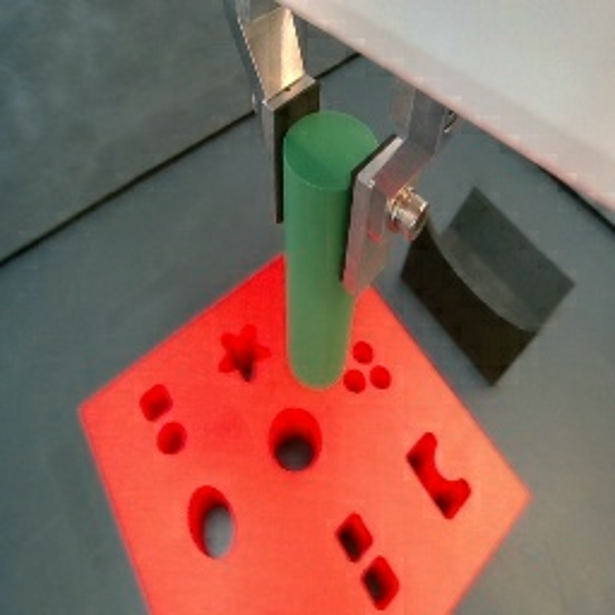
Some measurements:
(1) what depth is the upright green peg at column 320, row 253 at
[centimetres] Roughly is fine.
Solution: 14 centimetres
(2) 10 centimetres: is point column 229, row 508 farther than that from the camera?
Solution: Yes
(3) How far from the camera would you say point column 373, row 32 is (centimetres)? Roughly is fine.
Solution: 7 centimetres
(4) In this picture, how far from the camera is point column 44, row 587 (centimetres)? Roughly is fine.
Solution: 27 centimetres
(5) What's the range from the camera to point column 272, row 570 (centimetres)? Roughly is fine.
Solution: 23 centimetres
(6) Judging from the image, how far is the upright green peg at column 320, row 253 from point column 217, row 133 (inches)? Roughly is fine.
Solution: 15 inches
